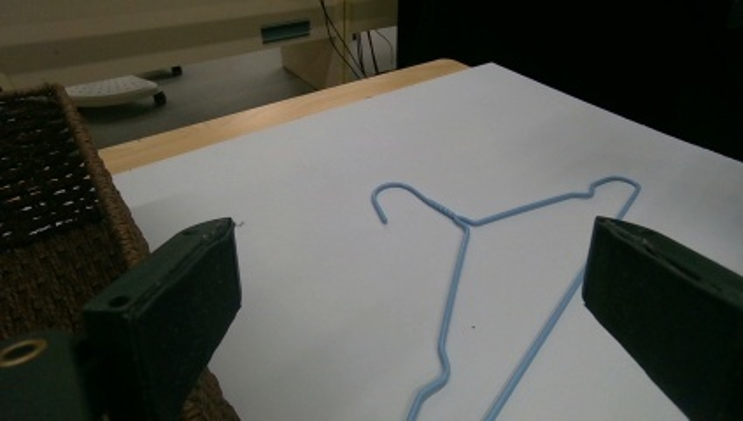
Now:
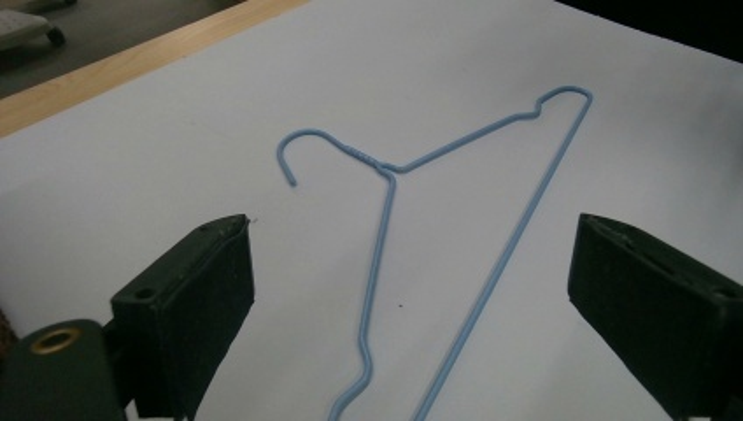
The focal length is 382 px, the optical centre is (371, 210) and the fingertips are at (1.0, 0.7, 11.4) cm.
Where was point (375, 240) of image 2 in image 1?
[452, 274]
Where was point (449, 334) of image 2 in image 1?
[516, 354]
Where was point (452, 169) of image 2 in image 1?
[518, 228]
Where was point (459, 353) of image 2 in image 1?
[526, 371]
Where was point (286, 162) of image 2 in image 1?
[379, 204]
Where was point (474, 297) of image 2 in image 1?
[538, 329]
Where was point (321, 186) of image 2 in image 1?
[408, 227]
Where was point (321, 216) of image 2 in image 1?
[407, 250]
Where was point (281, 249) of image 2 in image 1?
[373, 271]
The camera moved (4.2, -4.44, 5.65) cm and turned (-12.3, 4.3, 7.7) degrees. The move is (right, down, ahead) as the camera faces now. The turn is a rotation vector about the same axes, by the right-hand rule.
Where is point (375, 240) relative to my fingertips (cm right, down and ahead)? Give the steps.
In image 1: (452, 274)
Lens distortion: small
With the camera's turn undone = (452, 274) rotated by (12.3, -4.3, -7.7) degrees = (424, 182)
Parallax in y = 182 - 240 = -58 px
Pixels from centre = 182 - 210 = -28 px
Depth = (focal length * move down - pixels from centre * move ahead) / parallax = (382 * (-4.44) - (-28) * 5.65) / (-58) = (-1696.08 - (-158.2)) / (-58) = -1537.88 / (-58) = 26.5 cm
Right of the camera = (x - centre x) * depth / focal length = (375 - 371) * 26.5 / 382 = 0.3 cm
Down from the camera = (y - centre y) * depth / focal length = (240 - 210) * 26.5 / 382 = 2.1 cm
From the fingertips = (right, down, depth) - fingertips = (0.3, 2.1, 26.5) - (1.0, 0.7, 11.4) = (-0.7, 1.4, 15.1) cm
Between the fingers? no
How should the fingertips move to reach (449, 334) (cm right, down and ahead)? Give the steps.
In image 1: (516, 354)
Lens distortion: small
With the camera's turn undone = (516, 354) rotated by (12.3, -4.3, -7.7) degrees = (489, 247)
Parallax in y = 247 - 334 = -87 px
Pixels from centre = 247 - 210 = 37 px
Depth = (focal length * move down - pixels from centre * move ahead) / parallax = (382 * (-4.44) - 37 * 5.65) / (-87) = (-1696.08 - 209.05) / (-87) = -1905.13 / (-87) = 21.9 cm
Right of the camera = (x - centre x) * depth / focal length = (449 - 371) * 21.9 / 382 = 4.5 cm
Down from the camera = (y - centre y) * depth / focal length = (334 - 210) * 21.9 / 382 = 7.1 cm
From the fingertips = (right, down, depth) - fingertips = (4.5, 7.1, 21.9) - (1.0, 0.7, 11.4) = (3.5, 6.4, 10.5) cm
Between the fingers? no
